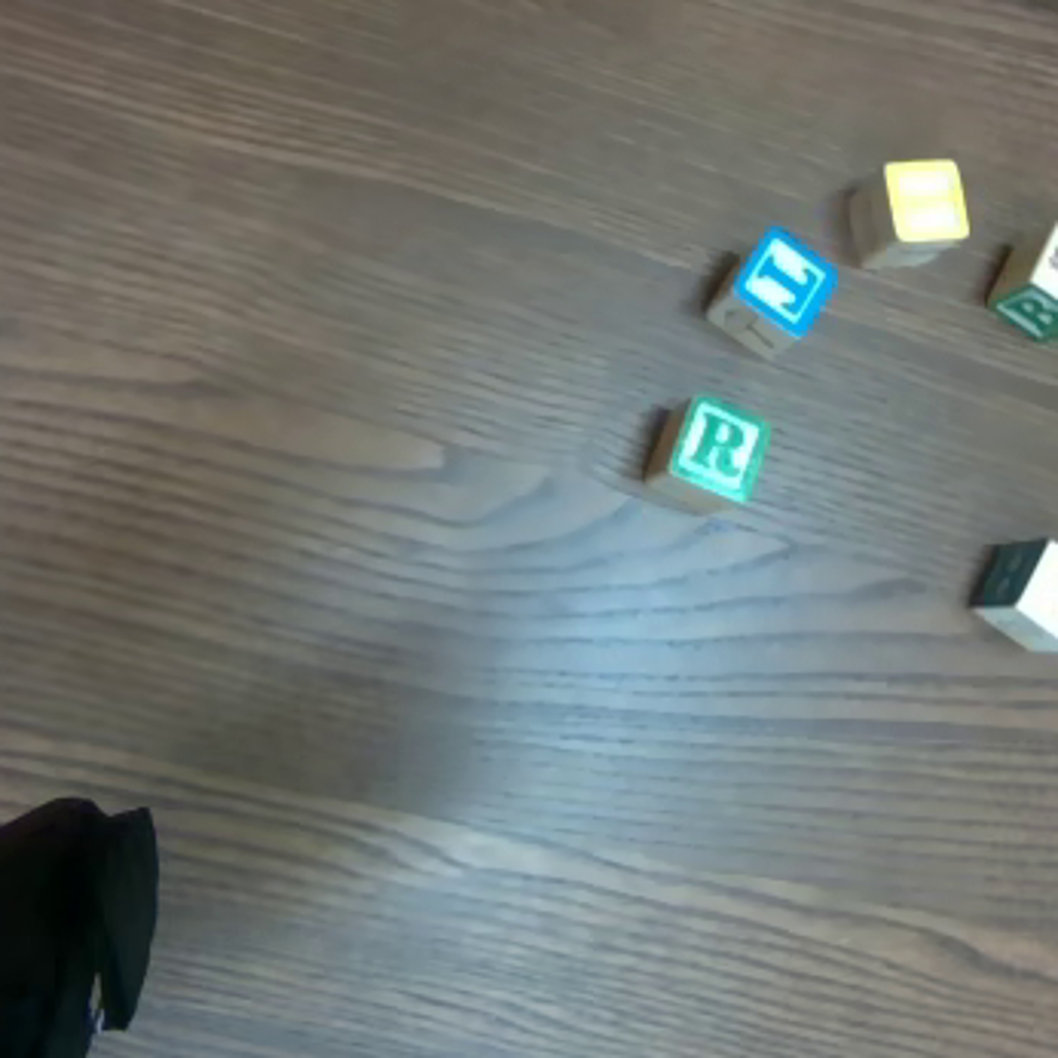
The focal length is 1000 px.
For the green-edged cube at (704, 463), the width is 36 mm.
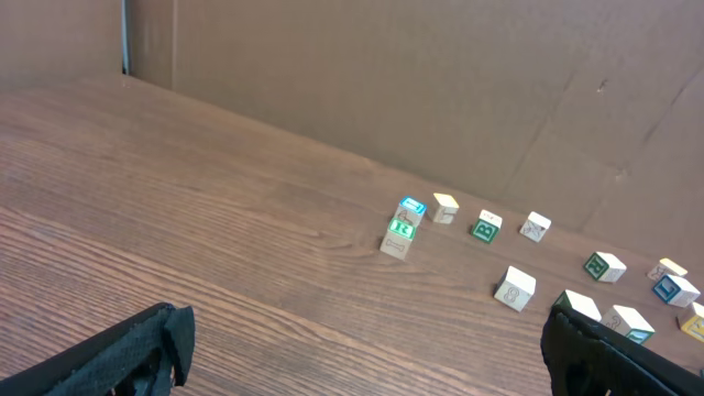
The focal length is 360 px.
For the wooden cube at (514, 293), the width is 33 mm.
